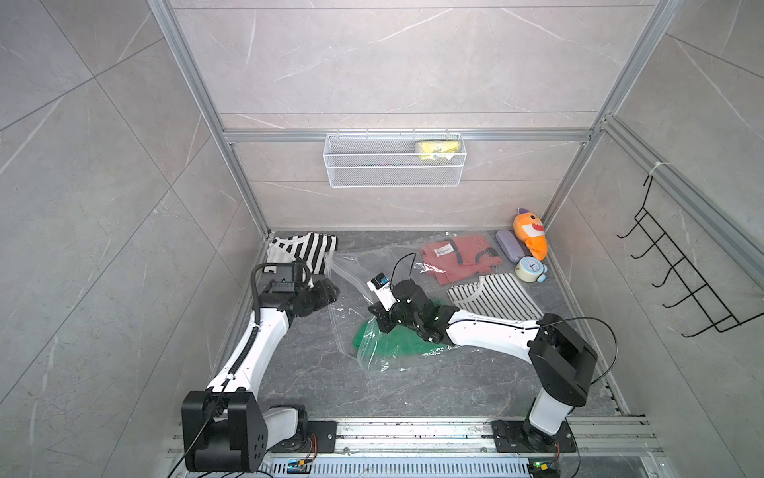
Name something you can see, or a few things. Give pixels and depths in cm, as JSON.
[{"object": "yellow item in basket", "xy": [429, 148], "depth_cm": 85.6}, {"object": "white wire mesh basket", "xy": [418, 159], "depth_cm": 90.8}, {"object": "orange plush toy", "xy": [529, 228], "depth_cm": 112.9}, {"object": "purple glasses case", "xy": [507, 241], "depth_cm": 115.7}]
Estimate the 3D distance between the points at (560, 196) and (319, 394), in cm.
109.8
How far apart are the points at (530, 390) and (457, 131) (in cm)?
80.5
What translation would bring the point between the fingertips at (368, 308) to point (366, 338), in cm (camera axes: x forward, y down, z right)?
-0.3, 8.4, -0.4
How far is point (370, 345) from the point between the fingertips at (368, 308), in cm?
10.3
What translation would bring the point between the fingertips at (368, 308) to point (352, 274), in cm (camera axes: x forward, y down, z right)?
5.5, -9.6, -5.3
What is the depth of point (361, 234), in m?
1.216
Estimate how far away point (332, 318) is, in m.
0.965
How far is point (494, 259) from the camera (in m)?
1.096
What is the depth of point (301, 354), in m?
0.893
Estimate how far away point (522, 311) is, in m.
0.979
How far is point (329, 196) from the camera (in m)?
1.150
